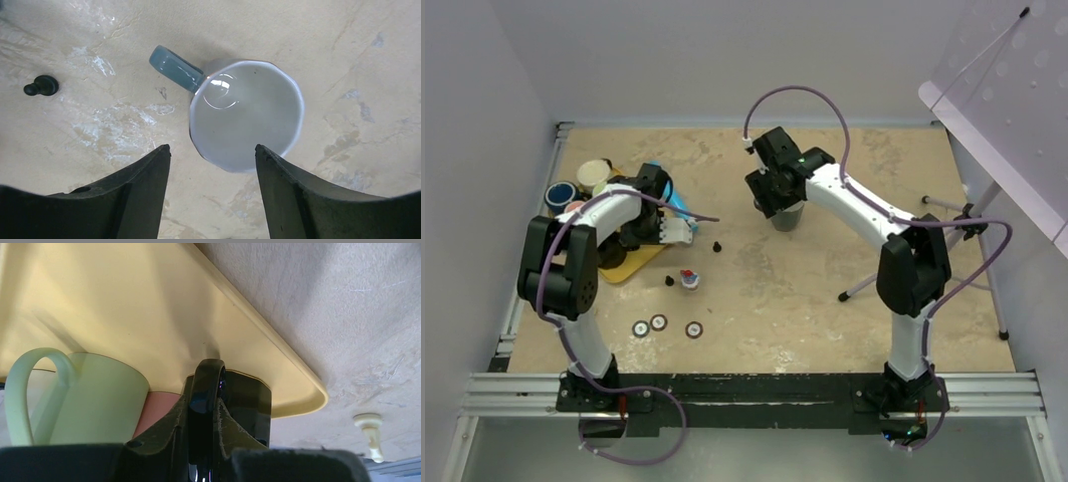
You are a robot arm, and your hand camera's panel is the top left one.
Operator: Give me the width of the small black peg at pixel (41, 84), please. Answer in centimeters. Leave out the unit.
Robot: 1.9
Operator: How far is the small black peg at pixel (41, 84) from the bench at pixel (347, 49)? Answer in centimeters. Leave out the unit.
Robot: 34.5
Operator: which one closer to camera, the small black peg at pixel (41, 84) or the bench at pixel (347, 49)?
Robot: small black peg
